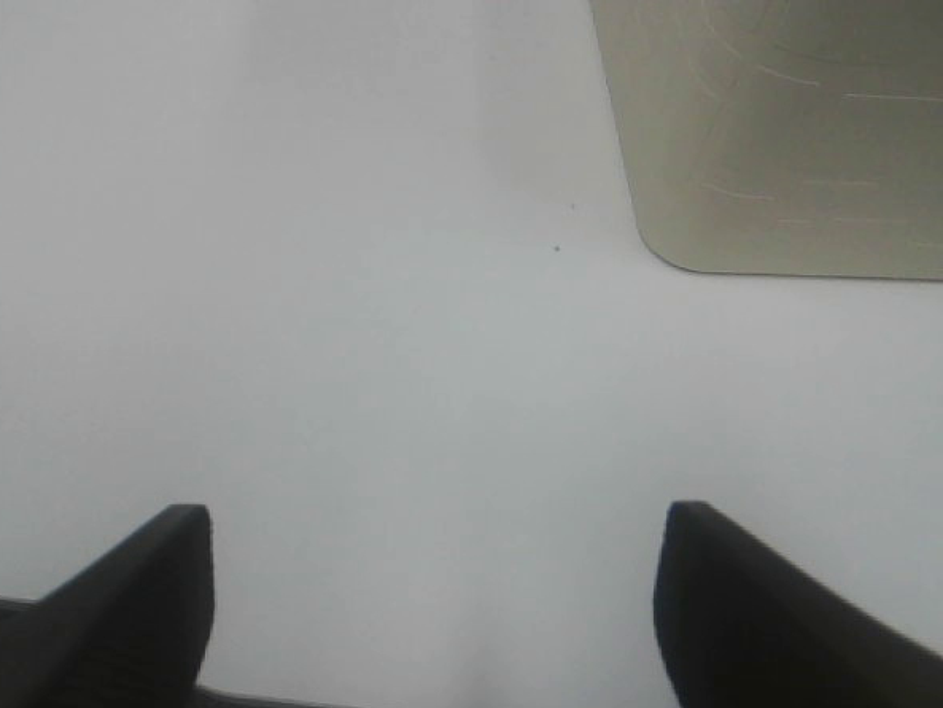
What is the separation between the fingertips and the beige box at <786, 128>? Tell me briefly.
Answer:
I'd put it at 29.1 cm.
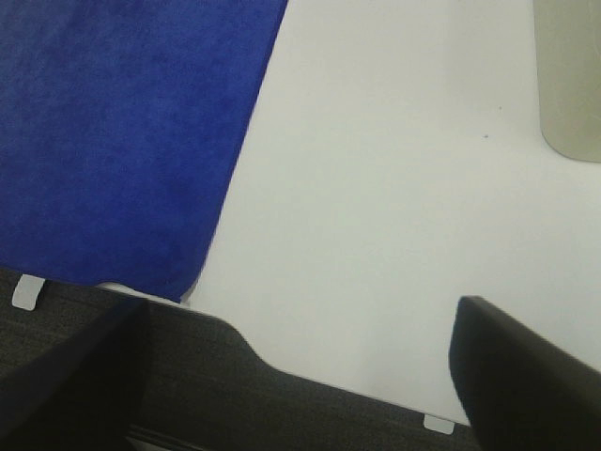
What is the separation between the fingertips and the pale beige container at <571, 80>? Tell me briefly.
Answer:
I'd put it at 34.4 cm.
